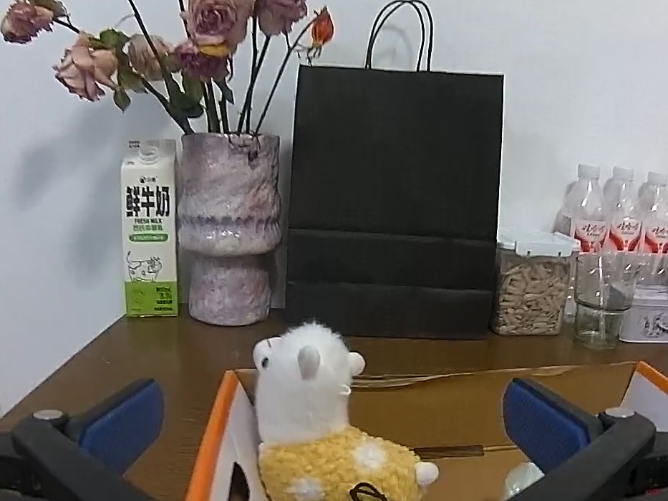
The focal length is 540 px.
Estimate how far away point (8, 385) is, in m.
0.835
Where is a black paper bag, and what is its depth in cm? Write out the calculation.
Pixel: (397, 201)
Edges: (386, 334), (400, 71)
Size in pixels = √((400 - 386)² + (334 - 71)²) = 263 px
Real size ≈ 32.1 cm
Distance from the camera = focal length × real size / size in pixels = 540 × 32.1 / 263 = 65.9 cm
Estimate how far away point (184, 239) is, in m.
0.654
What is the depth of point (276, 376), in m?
0.301
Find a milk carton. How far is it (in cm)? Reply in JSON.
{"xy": [151, 229], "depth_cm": 66.7}
